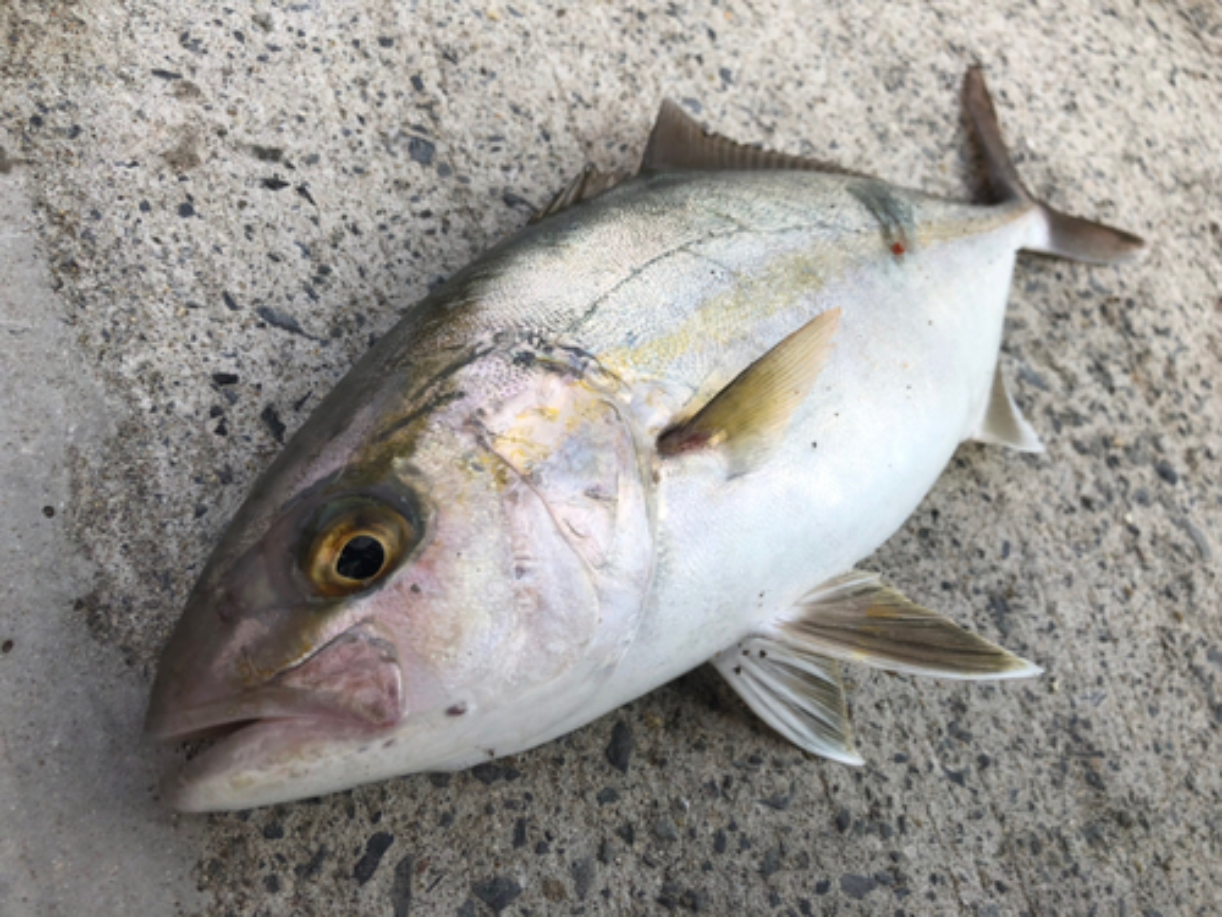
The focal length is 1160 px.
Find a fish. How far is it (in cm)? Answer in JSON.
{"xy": [617, 478], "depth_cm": 29.0}
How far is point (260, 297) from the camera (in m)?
0.374
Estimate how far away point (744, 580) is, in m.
0.316
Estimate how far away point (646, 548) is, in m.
0.292
